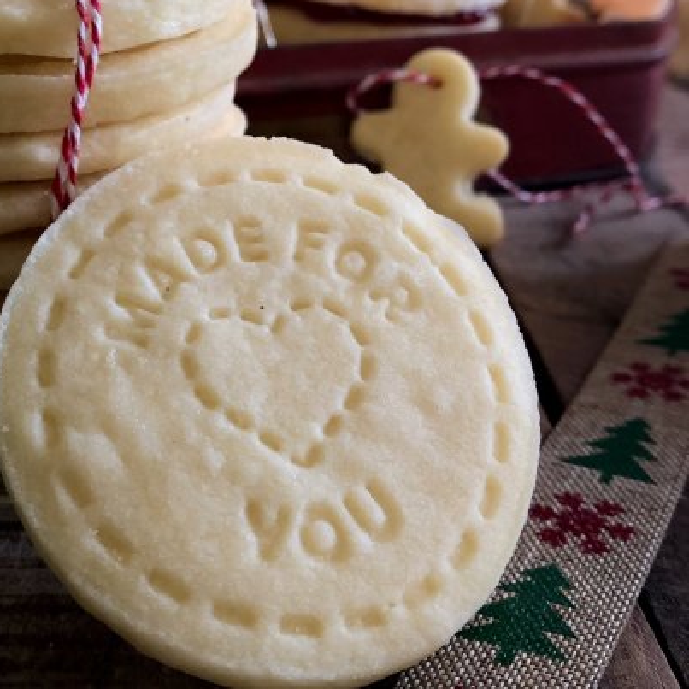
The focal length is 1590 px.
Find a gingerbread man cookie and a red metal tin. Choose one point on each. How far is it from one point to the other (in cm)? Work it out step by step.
Gingerbread man cookie: at (438, 142), depth ≈ 32.5 cm
Red metal tin: at (505, 100), depth ≈ 35.3 cm
Gap across the image ≈ 2.2 cm
Depth gap = 35.3 - 32.5 = 2.8 cm
Total distance = sqrt(gap across the image^2 + depth gap^2) = sqrt(2.2^2 + 2.8^2) = 3.6 cm
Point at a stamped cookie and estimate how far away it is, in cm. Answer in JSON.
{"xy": [17, 81], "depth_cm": 22.5}
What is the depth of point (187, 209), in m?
0.23
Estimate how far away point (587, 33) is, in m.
0.36
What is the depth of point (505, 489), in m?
0.21
